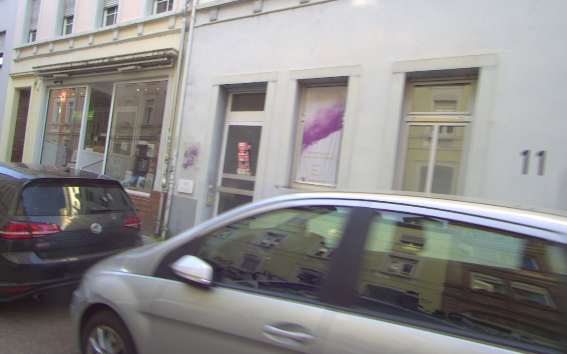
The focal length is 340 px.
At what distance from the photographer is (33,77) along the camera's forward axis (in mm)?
10871

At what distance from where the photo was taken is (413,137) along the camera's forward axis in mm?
5724

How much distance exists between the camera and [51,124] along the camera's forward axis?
10.7 meters

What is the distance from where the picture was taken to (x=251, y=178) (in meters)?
6.76

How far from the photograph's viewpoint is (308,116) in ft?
20.4

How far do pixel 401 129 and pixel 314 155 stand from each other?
152 cm

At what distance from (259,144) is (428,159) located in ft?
10.1

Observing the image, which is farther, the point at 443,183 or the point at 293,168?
the point at 293,168

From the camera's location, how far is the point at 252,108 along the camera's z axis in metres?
7.01

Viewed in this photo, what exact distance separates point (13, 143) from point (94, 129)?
2642 millimetres

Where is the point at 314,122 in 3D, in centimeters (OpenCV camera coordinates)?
(55, -95, 615)

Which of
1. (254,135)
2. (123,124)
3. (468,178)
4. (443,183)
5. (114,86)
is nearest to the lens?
(468,178)

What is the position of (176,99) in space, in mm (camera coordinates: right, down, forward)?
(-2364, -1637, 7395)

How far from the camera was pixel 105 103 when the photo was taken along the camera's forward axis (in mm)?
12969

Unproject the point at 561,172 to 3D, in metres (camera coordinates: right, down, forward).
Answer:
(3.37, -0.05, 4.27)

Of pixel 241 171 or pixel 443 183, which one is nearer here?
pixel 443 183

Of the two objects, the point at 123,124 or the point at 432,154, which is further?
the point at 123,124

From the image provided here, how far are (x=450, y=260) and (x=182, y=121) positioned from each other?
247 inches

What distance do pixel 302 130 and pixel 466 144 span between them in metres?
2.64

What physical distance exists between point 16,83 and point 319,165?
38.3 feet

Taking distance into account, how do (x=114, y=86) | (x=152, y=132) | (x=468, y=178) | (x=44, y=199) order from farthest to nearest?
(x=152, y=132), (x=114, y=86), (x=468, y=178), (x=44, y=199)

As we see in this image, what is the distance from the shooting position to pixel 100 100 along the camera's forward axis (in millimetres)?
12786

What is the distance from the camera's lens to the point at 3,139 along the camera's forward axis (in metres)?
11.6
